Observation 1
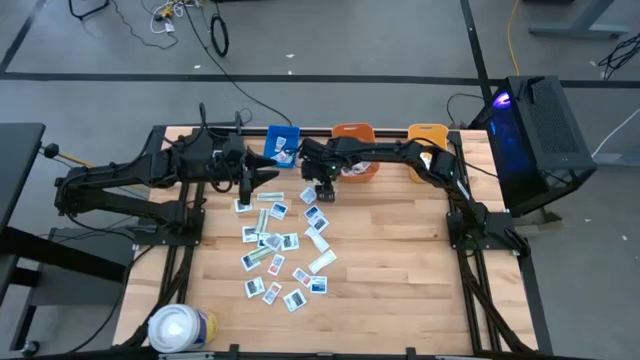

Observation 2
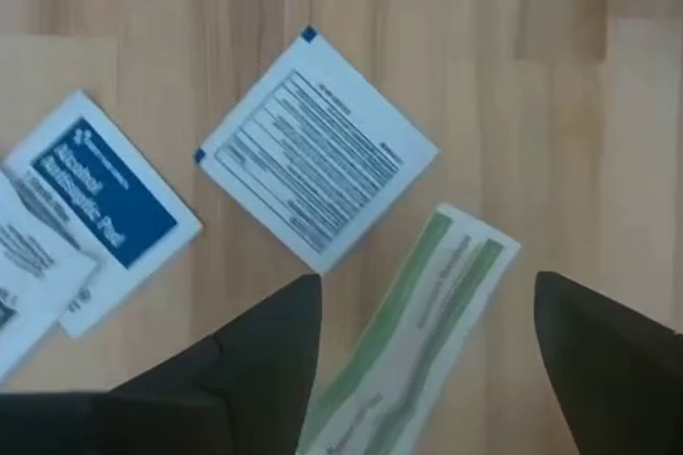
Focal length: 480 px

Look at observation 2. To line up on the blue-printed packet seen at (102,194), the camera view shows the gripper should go up.
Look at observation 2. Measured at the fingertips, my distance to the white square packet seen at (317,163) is 2.0 inches.
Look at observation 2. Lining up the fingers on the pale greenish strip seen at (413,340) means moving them 0.1 inches left and 1.1 inches down.
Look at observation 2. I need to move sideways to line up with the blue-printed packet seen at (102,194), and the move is 3.6 inches left.
